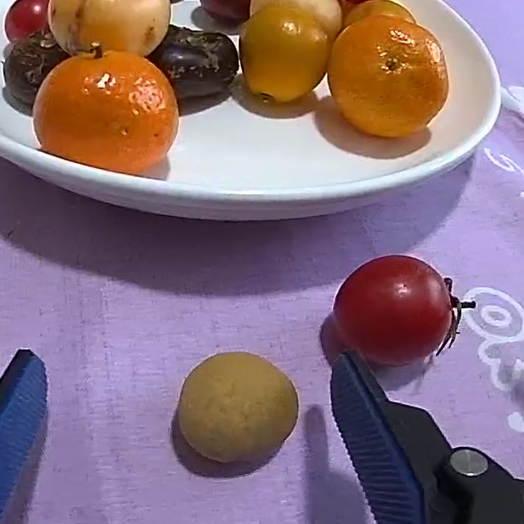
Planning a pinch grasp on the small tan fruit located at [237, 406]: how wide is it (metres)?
0.029 metres.
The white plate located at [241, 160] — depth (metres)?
0.189 metres.
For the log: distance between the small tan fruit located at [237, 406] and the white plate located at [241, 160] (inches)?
3.9 inches.
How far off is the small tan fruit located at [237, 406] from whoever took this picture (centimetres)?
11.4 centimetres.
